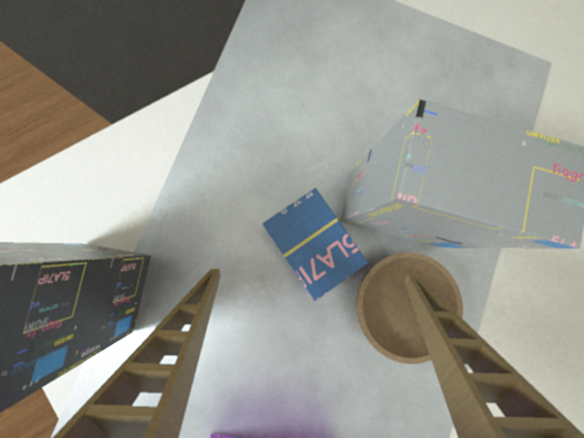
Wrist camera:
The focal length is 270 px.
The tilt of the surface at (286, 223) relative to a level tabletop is 0 degrees.
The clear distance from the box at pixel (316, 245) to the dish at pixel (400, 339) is 0.6 centimetres.
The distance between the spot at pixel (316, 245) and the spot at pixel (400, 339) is 9.6 centimetres.
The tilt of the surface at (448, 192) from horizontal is 0 degrees.
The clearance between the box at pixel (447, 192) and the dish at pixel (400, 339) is 1.0 centimetres.
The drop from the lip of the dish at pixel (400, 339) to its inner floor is 1.7 centimetres.
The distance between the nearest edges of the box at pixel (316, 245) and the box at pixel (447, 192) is 0.6 centimetres.
